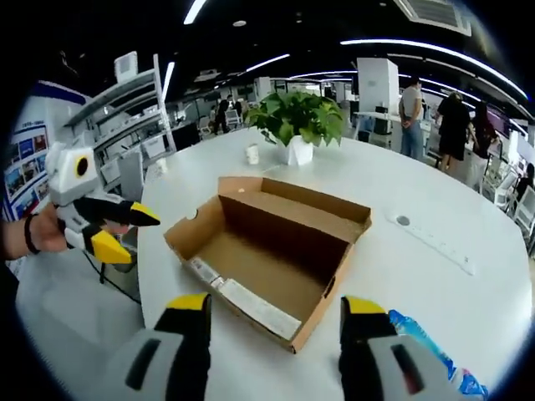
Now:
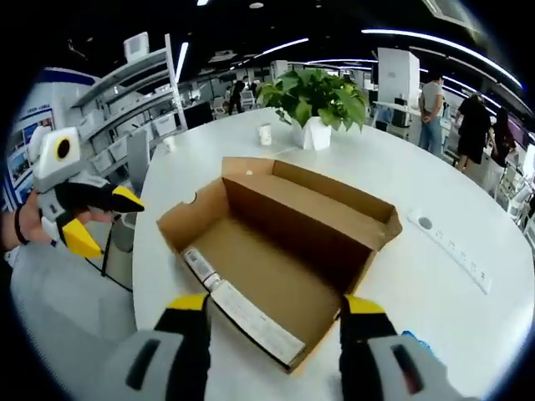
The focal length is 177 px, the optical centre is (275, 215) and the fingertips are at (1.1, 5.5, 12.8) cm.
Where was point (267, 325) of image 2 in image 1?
[268, 310]
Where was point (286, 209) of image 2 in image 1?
[276, 218]
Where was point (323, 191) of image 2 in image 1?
[306, 202]
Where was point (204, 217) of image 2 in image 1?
[205, 230]
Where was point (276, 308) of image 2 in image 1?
[275, 296]
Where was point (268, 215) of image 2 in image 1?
[261, 224]
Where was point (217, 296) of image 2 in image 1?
[224, 291]
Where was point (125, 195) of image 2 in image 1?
[143, 211]
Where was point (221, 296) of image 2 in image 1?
[227, 290]
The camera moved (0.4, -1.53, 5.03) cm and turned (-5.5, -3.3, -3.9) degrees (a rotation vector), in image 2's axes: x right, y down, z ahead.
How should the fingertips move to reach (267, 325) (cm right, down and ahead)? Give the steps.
In image 1: (268, 310)
Lens distortion: too large to triangulate
Estimated depth ≈ 14.8 cm
Right of the camera ≈ -0.8 cm
Down from the camera ≈ 10.7 cm
Offset = (right, down, depth) − fingertips = (-0.8, 10.7, 14.8) − (1.1, 5.5, 12.8) = (-1.9, 5.2, 2.0) cm
Between the fingers? no
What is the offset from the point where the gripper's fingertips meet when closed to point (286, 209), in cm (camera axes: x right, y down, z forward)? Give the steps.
In image 1: (276, 218)
Lens distortion: small
Without the rotation = (276, 218) rotated by (5.5, 3.3, 3.9) degrees = (287, 201)
Disparity in y = 201 − 209 = -8 px, too small to triangulate
Estimated depth ≈ 24.2 cm
Right of the camera = (x − centre x) × depth / focal length = (286 − 275) × 24.2 / 177 = 1.5 cm
Down from the camera = (y − centre y) × depth / focal length = (209 − 215) × 24.2 / 177 = -0.8 cm
Offset = (right, down, depth) − fingertips = (1.5, -0.8, 24.2) − (1.1, 5.5, 12.8) = (0.4, -6.3, 11.4) cm
Between the fingers? no
